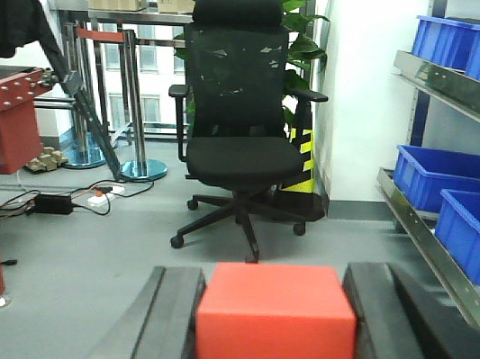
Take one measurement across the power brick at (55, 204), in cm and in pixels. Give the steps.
Physical size ~ 18.9 cm
Opposite edges: (35, 203), (72, 205)
Size in pixels = sqrt((72 - 35)**2 + (205 - 203)**2) = 37 px
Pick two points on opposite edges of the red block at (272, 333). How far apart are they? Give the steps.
Physical size ~ 3.1 cm
Opposite edges: (196, 333), (354, 333)
Size in pixels = 354 - 196 = 158 px
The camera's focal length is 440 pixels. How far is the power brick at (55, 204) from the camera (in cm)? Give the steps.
Depth = focal length * physical size / size in pixels = 440 * 18.9 / 37 = 224.8 cm
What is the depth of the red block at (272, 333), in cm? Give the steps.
Depth = focal length * physical size / size in pixels = 440 * 3.1 / 158 = 8.6 cm
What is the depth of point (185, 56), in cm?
220.0
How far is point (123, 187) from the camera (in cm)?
257.2
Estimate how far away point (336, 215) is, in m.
2.311
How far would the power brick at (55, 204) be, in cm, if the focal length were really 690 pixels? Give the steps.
Depth = focal length * physical size / size in pixels = 690 * 18.9 / 37 = 352.5 cm
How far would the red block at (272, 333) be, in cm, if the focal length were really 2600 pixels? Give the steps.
Depth = focal length * physical size / size in pixels = 2600 * 3.1 / 158 = 51.0 cm
